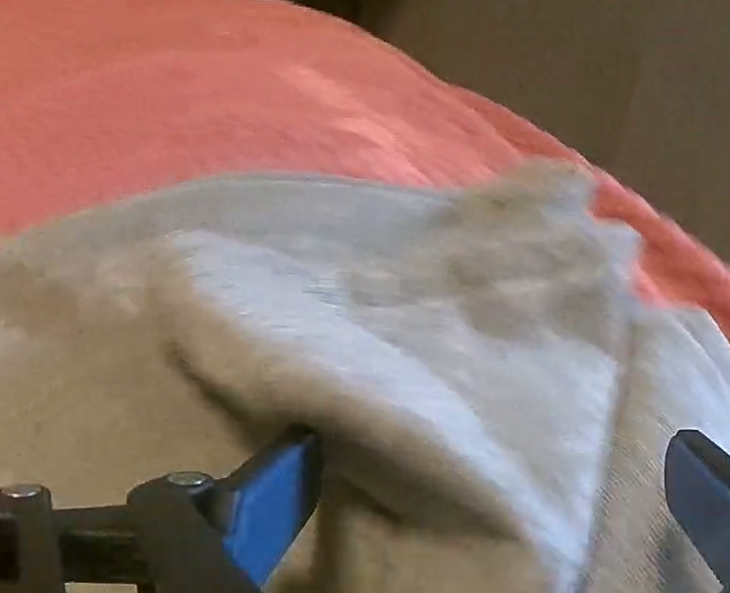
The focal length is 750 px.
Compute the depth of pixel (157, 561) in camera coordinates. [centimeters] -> About 7.8 cm
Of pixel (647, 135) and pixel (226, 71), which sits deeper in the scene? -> Pixel (647, 135)
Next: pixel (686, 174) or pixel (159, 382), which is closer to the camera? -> Pixel (159, 382)
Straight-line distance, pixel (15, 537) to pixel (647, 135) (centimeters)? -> About 110.3 cm
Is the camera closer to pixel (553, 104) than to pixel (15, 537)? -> No
